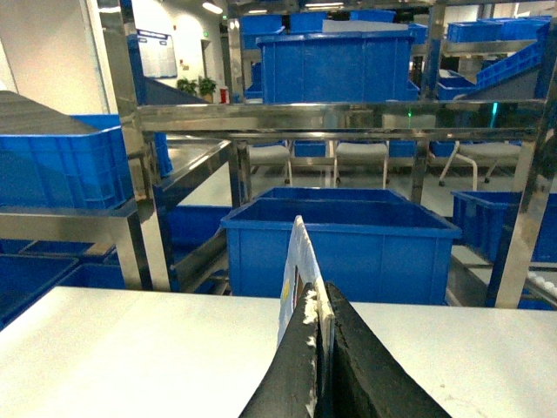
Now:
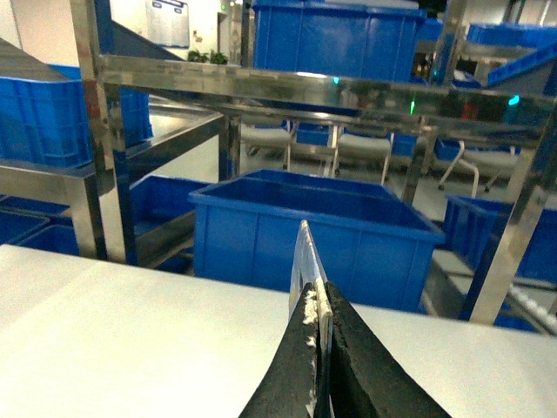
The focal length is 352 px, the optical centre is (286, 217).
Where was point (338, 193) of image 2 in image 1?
[351, 203]
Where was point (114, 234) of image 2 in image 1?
[158, 265]
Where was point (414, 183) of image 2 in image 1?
[420, 183]
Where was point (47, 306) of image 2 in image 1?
[111, 337]
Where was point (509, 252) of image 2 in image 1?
[523, 240]
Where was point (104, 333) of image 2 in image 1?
[168, 355]
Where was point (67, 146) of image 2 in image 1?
[105, 190]
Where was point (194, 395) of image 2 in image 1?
hidden
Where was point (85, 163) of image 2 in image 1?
[122, 203]
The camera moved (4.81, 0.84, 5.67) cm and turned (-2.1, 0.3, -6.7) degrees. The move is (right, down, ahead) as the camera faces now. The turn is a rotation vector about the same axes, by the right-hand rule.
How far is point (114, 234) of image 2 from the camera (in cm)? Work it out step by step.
In image 1: (158, 265)
Lens distortion: small
Without the rotation = (158, 265) rotated by (2.1, -0.3, 6.7) degrees = (152, 237)
Parallax in x = 152 - 114 = 38 px
Pixels from centre = 152 - 286 = -134 px
Depth = (focal length * move right - pixels from centre * move ahead) / parallax = (352 * 4.81 - (-134) * 5.67) / 38 = (1693.12 - (-759.78)) / 38 = 2452.9 / 38 = 64.5 cm
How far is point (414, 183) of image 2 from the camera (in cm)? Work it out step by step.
In image 1: (420, 183)
Lens distortion: small
Without the rotation = (420, 183) rotated by (2.1, -0.3, 6.7) degrees = (422, 186)
Parallax in x = 422 - 414 = 8 px, too small to triangulate
Depth ~ 120.3 cm
